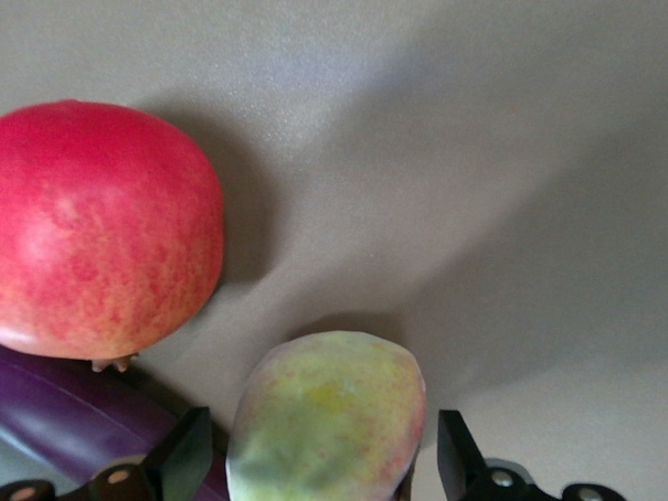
(1) Depth estimate for the red fruit located at [112, 199], please.
a) 29 mm
b) 104 mm
c) 15 mm
d) 55 mm
Solution: b
(2) Do the fingers need to come up or go down in the wrist cam's view to aim at the red fruit located at [112, 199]?
a) up
b) down
Solution: a
(3) The red fruit located at [112, 199] sideways from the fingers: how far?
a) 50 mm left
b) 50 mm right
Solution: a
